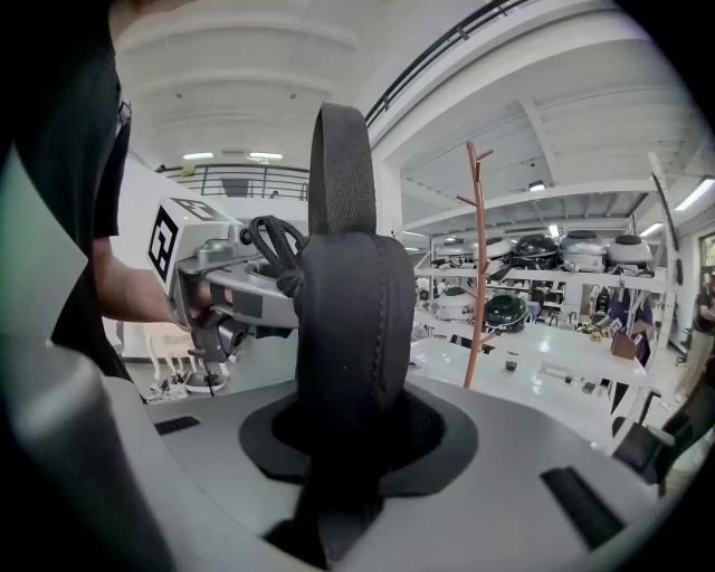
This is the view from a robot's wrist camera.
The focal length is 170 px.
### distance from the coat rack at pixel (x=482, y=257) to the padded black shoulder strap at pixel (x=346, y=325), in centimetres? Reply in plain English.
Close to 80 centimetres.

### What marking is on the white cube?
It has black-and-white square patterns like fiducial markers.

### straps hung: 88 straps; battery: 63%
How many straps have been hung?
88 straps have been hung.

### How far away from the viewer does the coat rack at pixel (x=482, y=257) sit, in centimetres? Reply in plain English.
63 centimetres, roughly.

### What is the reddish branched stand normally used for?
It is normally used for hanging coats, hats or bags.

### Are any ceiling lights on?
Yes, several ceiling lights are lit.

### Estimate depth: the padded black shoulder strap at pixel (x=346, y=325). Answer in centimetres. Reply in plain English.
Around 7 centimetres.

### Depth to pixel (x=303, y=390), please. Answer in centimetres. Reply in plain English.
Around 7 centimetres.

